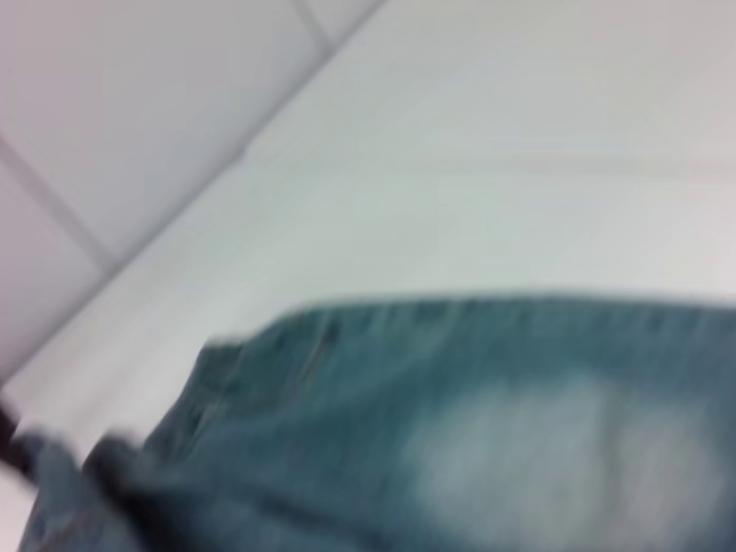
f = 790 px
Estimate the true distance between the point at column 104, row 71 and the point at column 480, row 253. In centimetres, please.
41.2 cm

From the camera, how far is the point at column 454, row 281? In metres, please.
0.479 m

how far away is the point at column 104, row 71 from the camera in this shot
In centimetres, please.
70.9 cm

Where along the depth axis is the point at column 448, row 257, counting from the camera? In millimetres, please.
501 mm

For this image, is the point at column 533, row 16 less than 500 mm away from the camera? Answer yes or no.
No

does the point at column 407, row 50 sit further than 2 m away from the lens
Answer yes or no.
No

